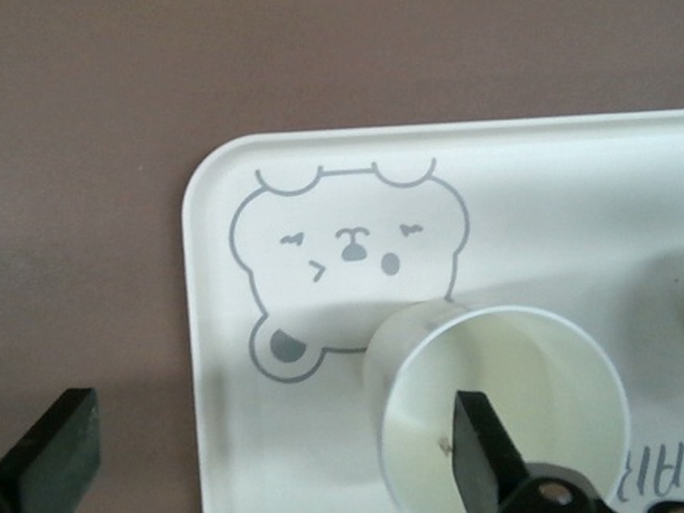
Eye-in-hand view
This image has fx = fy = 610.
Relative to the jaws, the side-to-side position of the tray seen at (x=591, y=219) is 13 centimeters to the right.
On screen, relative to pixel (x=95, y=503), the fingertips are higher.
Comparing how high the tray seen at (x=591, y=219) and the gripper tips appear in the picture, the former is higher.
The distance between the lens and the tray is 27 centimeters.
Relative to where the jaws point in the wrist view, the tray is 4 centimeters up.
